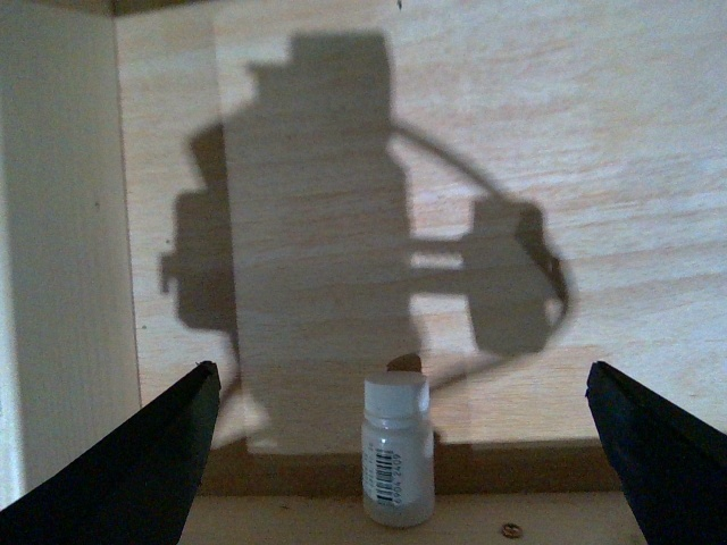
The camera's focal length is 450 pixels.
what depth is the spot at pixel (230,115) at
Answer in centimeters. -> approx. 20.6 cm
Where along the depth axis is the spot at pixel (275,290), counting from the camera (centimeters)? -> approx. 20.7 cm
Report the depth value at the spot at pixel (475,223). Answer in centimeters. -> approx. 19.3 cm
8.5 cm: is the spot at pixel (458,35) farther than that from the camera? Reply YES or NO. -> YES
